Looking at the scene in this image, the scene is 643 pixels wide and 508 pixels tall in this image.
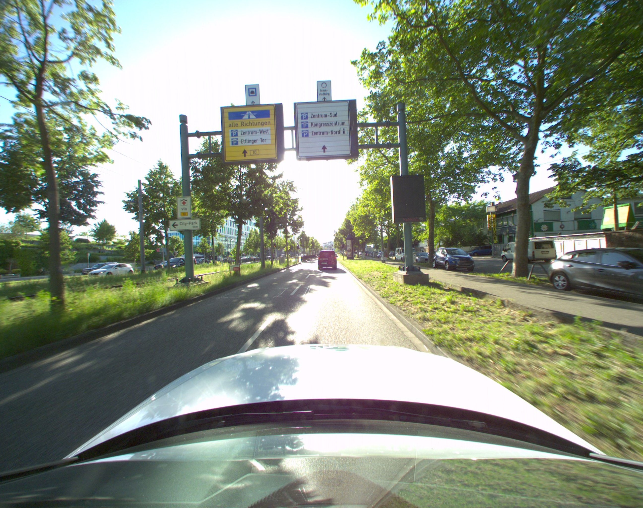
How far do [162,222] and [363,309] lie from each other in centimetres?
2806

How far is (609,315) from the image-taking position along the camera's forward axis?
433 centimetres

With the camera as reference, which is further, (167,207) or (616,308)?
(167,207)

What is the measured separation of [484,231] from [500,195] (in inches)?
1431

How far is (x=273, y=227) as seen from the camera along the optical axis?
24922mm

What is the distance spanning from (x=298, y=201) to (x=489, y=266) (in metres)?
15.4

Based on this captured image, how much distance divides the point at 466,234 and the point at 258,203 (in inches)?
1511

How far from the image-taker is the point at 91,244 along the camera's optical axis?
55.3 metres

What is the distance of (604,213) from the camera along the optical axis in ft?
72.4

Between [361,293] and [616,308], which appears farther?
[361,293]

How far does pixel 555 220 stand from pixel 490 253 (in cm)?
945

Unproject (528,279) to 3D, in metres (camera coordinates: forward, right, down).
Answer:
(9.84, 8.27, 1.07)

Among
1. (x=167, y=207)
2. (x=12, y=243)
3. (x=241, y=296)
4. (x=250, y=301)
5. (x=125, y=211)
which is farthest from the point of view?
(x=12, y=243)

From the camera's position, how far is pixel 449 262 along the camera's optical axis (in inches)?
657

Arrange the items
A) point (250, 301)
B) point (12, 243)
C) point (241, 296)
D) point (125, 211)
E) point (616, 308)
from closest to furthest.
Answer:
point (616, 308) < point (250, 301) < point (241, 296) < point (125, 211) < point (12, 243)

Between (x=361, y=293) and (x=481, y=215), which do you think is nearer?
(x=361, y=293)

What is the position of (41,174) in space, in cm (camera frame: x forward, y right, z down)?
(523, -618, -168)

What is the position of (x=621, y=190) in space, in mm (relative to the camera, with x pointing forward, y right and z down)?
(16819, 20622, -4264)

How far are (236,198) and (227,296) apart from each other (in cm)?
607

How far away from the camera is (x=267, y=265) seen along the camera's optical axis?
2220 cm

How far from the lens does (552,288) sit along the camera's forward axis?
27.5ft

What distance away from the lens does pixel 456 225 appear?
41.1 m

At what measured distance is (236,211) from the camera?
12.7 meters
